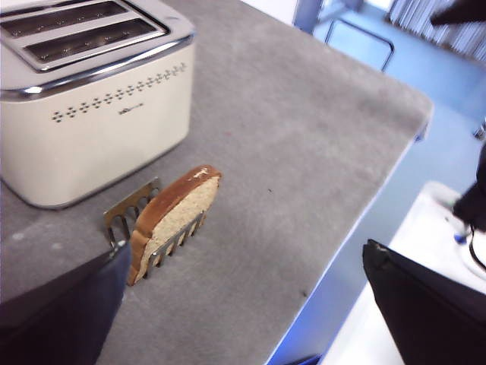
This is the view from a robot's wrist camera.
How far are you from the bread? Measure from the fingertips. In inches, please. Round it. Return JSON.

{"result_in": 8}

Wrist camera view: which way, up or down, to aim the gripper at the toaster? Return JSON.

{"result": "up"}

Exercise: find the lateral displacement from the fingertips to the toaster. In inches, please. Round it. Return JSON. Use signs: + is right.

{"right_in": -6}

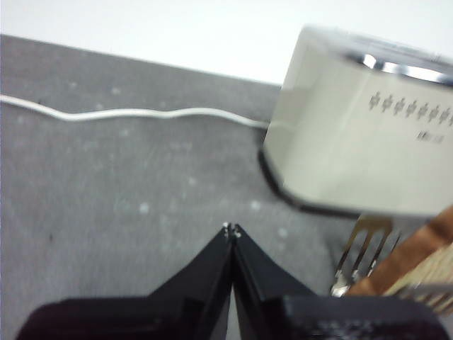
How far are you from the toaster? Measure from the fingertips. In inches, please. Round it. Return JSON.

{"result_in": 9}

